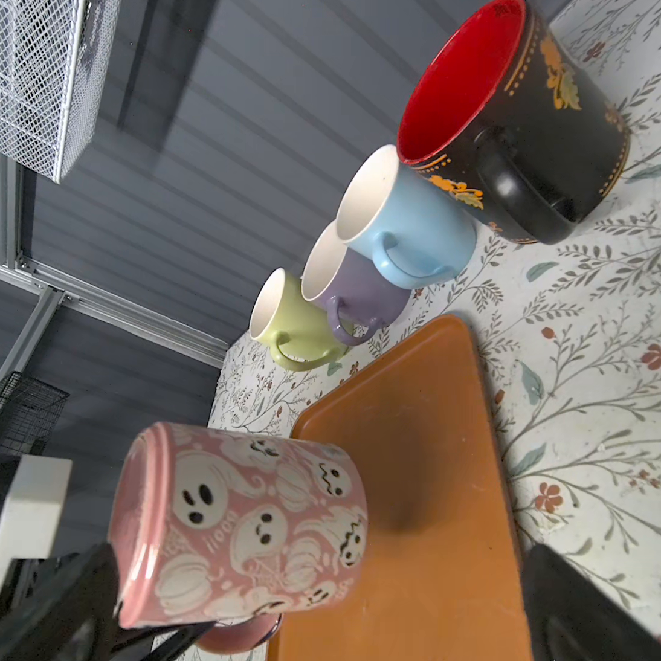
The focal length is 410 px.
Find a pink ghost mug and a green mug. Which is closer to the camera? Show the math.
Pink ghost mug: at (238, 527), depth ≈ 18.9 cm
Green mug: at (287, 322), depth ≈ 43.0 cm
Depths: 18.9 < 43.0
Closer: pink ghost mug
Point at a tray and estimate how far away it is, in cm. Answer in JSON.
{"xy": [423, 637], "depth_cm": 25.7}
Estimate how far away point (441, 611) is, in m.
0.253
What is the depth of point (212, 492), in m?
0.187
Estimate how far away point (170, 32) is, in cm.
45.7
